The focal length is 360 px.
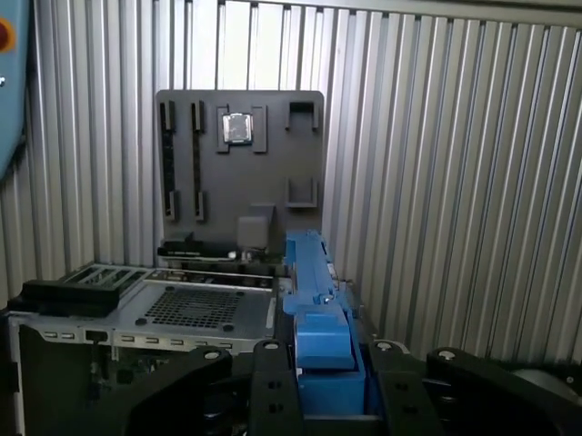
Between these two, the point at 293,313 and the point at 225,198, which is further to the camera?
the point at 225,198

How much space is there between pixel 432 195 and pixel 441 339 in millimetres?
208

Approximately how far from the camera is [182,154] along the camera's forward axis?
44.3 centimetres

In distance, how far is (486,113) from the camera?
0.45m

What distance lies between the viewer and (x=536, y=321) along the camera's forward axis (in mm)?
505

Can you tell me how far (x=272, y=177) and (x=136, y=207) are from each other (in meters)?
0.18

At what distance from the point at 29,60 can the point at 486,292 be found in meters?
0.66

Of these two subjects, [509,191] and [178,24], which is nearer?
[178,24]

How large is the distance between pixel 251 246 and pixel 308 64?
244 millimetres

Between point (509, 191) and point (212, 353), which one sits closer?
point (212, 353)

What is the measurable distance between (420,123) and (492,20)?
0.477 feet

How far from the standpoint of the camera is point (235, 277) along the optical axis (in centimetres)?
46.4

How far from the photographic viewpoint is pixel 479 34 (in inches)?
17.06

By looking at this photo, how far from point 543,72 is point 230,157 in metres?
0.40

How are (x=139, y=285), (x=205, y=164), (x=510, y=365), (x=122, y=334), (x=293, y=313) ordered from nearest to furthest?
(x=293, y=313), (x=122, y=334), (x=139, y=285), (x=205, y=164), (x=510, y=365)

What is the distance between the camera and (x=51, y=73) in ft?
1.43

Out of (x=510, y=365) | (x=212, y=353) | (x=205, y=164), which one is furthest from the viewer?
(x=510, y=365)

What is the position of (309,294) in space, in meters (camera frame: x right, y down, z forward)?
(0.008, 0.031, 0.156)

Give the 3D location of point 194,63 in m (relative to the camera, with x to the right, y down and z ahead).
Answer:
(-0.118, -0.194, 0.434)

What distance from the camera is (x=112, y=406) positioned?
0.08 meters

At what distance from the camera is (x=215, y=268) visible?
48.3 cm

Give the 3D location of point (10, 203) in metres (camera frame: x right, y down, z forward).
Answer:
(-0.370, -0.024, 0.468)

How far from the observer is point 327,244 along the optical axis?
1.573 feet
